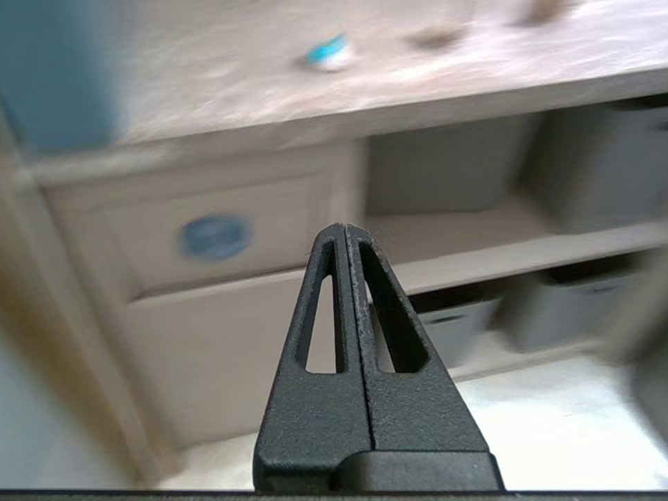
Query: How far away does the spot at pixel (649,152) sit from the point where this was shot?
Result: 33.0 in
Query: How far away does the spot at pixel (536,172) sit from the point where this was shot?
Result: 40.6 in
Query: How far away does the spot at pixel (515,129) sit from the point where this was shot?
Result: 34.5 in
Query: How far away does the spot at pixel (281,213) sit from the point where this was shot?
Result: 25.7 in
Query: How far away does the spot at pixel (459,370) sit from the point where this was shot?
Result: 48.2 in
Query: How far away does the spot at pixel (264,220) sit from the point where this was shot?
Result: 25.7 in
